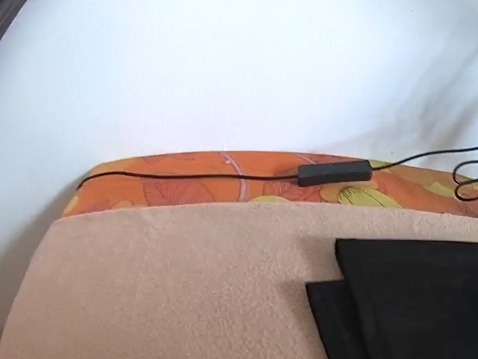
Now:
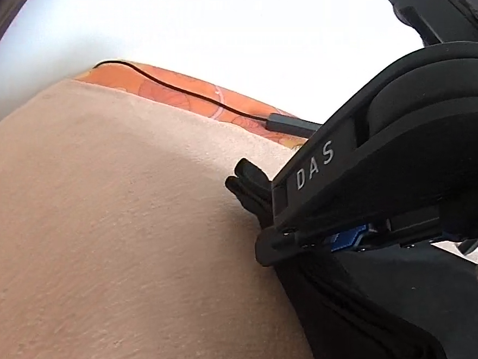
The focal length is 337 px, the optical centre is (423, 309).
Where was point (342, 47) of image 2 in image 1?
[342, 70]
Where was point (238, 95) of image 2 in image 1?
[252, 155]
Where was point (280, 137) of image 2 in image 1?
[320, 191]
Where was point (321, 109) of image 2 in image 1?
[342, 138]
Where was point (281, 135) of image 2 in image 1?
[319, 188]
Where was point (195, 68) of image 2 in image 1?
[189, 142]
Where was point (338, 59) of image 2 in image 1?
[342, 83]
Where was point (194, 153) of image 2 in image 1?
[252, 254]
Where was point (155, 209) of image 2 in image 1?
[257, 344]
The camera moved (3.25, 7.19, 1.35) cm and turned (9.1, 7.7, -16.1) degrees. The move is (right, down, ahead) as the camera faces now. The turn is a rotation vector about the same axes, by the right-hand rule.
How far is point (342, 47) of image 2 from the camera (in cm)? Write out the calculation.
Match in image 1: (342, 70)
Lens distortion: too large to triangulate
Estimated depth ≈ 26.4 cm
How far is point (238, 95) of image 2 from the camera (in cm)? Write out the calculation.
Match in image 1: (252, 155)
Lens distortion: too large to triangulate
Estimated depth ≈ 26.8 cm
